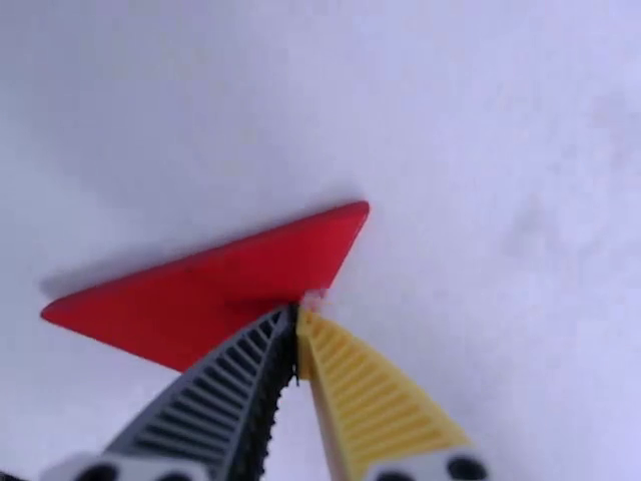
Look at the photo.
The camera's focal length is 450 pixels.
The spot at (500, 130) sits 0.11 m from the camera.
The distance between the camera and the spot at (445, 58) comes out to 0.11 m.
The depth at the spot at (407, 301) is 0.13 m.
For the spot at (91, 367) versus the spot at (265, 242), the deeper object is the spot at (91, 367).
